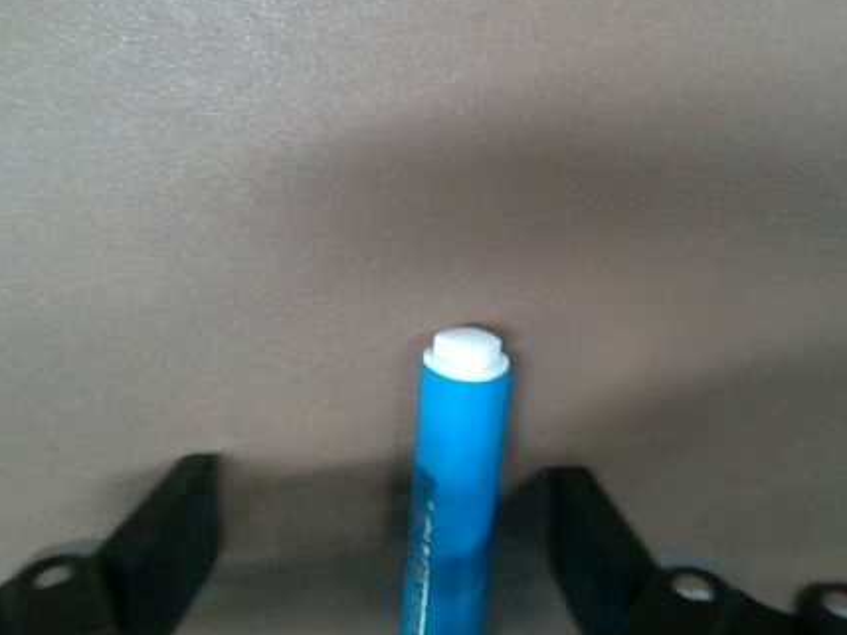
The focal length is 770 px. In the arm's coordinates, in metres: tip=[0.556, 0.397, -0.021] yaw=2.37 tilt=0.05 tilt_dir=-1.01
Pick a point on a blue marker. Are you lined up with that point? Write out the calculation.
Blue marker: pixel (456, 509)
Where the gripper would land: (393, 491)
Gap right in the image: about 0.014 m
Gap up in the image: about 0.008 m, after correcting for the viewing angle (in raw pixels, the point is below the landing spot)
Image right, in the arm's axes = (cos(yaw), sin(yaw)) = (cos(2.37), sin(2.37)) = (-0.717, 0.697)
Image up, in the arm's axes = (-sin(yaw), cos(yaw)) = (-0.697, -0.717)
Move = gap right * image right + gap up * image up = 0.014 * (-0.717, 0.697) + 0.008 * (-0.697, -0.717) = (-0.016, 0.004) m
Goal = tip + move = (0.556, 0.397) + (-0.016, 0.004) = (0.540, 0.401) m
Length of the move = sqrt((-0.016)^2 + 0.004^2) = 0.016 m
Lined up (within 0.02 m)? 0.016 < 0.02, so yes
